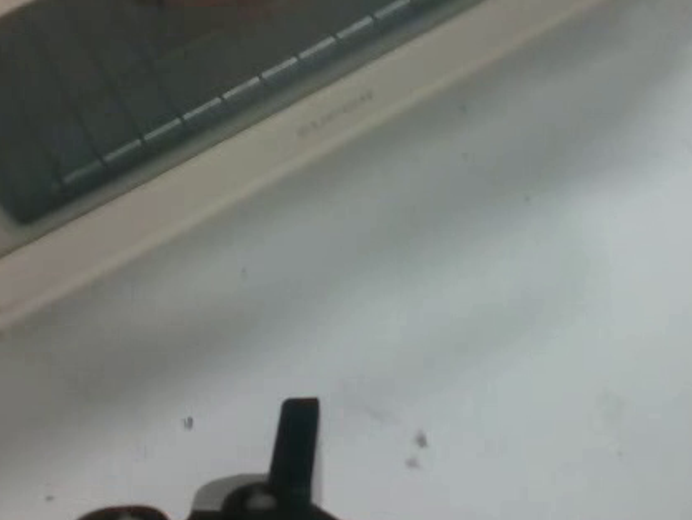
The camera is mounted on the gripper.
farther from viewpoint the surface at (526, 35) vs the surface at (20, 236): The surface at (526, 35).
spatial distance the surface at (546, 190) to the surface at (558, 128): 38 mm.
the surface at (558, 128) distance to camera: 549 mm.
